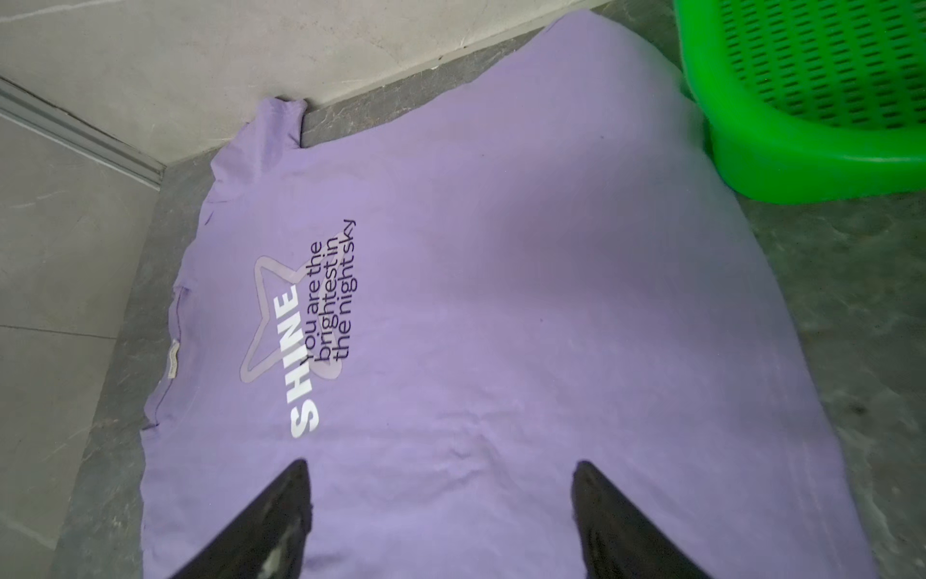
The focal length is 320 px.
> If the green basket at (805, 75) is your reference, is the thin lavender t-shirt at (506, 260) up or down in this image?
Down.
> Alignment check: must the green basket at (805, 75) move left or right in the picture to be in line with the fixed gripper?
Left.
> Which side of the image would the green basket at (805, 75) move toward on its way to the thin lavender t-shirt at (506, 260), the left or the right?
Left.
